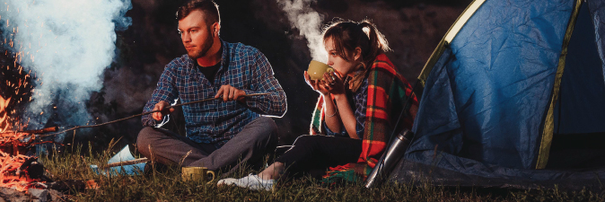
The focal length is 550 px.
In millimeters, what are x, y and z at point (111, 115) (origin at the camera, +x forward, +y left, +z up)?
(8878, 3153, -239)

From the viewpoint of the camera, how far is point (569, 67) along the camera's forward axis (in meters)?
4.54

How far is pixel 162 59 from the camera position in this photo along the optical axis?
10190mm

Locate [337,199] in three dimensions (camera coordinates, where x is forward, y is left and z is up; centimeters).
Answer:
(301, -18, -54)

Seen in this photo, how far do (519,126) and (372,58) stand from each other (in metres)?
1.01

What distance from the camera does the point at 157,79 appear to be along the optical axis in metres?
9.88

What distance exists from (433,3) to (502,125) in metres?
10.7

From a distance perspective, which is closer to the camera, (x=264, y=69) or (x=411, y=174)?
(x=411, y=174)

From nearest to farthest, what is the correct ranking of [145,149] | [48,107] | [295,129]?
[145,149] → [48,107] → [295,129]

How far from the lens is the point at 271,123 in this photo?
3.88 m

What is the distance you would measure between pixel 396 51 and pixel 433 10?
147 cm

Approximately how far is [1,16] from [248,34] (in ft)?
17.0

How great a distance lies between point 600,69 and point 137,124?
7097 mm

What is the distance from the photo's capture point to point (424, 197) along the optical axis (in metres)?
3.11

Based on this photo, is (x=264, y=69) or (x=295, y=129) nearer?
(x=264, y=69)

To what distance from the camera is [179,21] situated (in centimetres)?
413

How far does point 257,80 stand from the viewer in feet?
13.6

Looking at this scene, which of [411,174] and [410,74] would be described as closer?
[411,174]

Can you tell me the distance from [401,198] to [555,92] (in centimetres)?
132

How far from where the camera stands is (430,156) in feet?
11.1

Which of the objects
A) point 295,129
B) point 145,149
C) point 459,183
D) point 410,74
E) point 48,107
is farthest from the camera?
point 410,74

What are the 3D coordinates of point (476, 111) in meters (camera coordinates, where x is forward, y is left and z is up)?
(3.60, -1.11, -0.07)

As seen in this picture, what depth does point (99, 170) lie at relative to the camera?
11.7 feet
